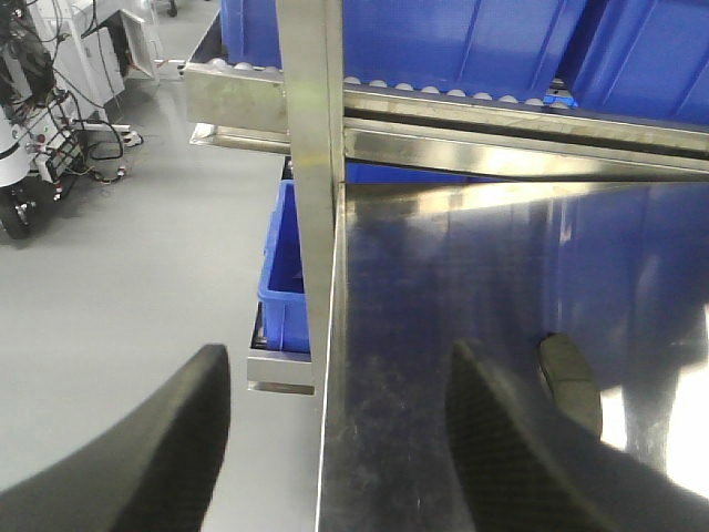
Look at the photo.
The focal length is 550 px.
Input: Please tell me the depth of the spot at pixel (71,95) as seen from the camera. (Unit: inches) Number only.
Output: 78.6
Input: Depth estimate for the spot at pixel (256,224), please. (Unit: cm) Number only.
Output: 186.6
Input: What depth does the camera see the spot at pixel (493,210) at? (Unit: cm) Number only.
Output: 63.7
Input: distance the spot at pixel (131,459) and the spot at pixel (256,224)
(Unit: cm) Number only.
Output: 181.4
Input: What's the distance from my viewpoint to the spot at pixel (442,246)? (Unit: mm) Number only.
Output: 588
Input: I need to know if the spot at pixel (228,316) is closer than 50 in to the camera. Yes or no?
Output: No.
